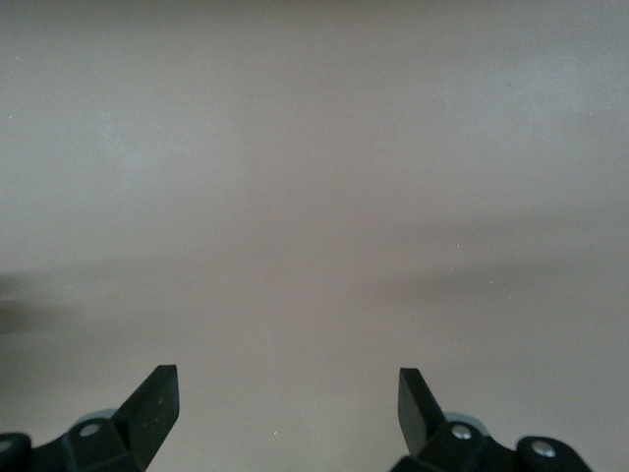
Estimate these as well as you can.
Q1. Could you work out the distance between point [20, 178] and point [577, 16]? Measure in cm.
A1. about 82.0 cm

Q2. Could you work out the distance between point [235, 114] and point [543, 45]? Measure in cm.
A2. about 44.1 cm

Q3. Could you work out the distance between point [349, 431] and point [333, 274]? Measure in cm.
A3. about 26.8 cm

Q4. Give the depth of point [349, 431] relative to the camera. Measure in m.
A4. about 0.624 m

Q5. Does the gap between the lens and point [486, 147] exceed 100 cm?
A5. no

